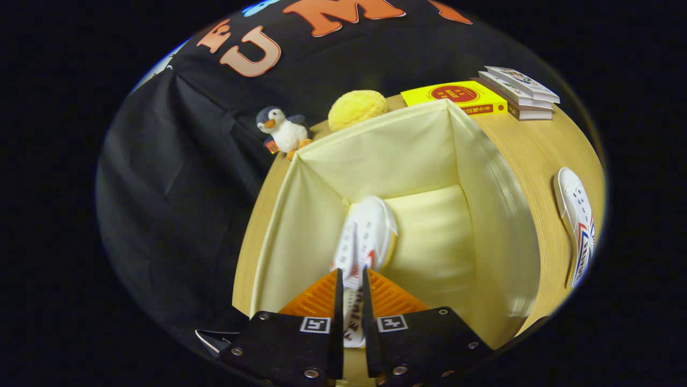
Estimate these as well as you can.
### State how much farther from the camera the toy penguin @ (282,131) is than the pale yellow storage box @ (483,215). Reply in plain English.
The additional distance from the camera to the toy penguin @ (282,131), beyond the pale yellow storage box @ (483,215), is 38.0 centimetres.

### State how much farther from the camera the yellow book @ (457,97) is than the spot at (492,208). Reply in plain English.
The additional distance from the camera to the yellow book @ (457,97), beyond the spot at (492,208), is 20.6 centimetres.

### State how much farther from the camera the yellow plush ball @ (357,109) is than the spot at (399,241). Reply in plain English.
The additional distance from the camera to the yellow plush ball @ (357,109), beyond the spot at (399,241), is 13.0 centimetres.

